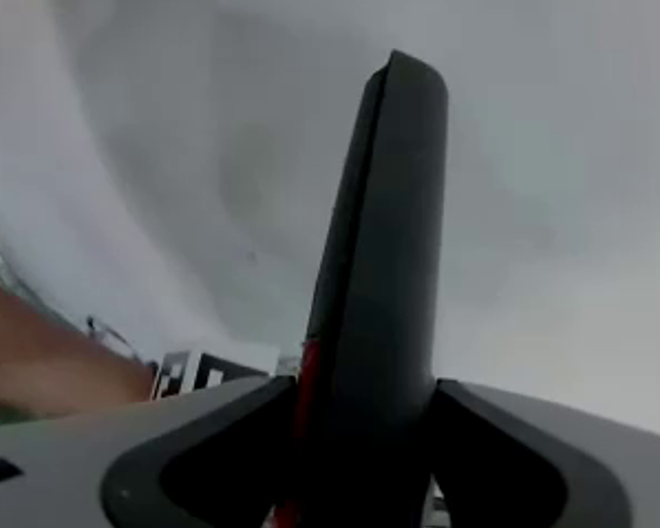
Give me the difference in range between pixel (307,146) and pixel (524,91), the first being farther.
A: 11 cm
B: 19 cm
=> A: 11 cm
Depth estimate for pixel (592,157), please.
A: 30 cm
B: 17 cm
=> B: 17 cm
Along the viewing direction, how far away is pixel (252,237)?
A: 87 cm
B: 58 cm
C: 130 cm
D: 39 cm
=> D: 39 cm
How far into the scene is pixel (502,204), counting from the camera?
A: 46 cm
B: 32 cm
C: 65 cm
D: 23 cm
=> D: 23 cm
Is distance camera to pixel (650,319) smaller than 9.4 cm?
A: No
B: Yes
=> A: No
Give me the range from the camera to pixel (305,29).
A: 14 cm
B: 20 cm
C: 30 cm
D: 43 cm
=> B: 20 cm
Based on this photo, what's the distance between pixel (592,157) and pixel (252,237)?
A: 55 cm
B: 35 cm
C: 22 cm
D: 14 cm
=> B: 35 cm
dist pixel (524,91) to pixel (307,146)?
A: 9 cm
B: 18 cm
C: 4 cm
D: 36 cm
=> B: 18 cm
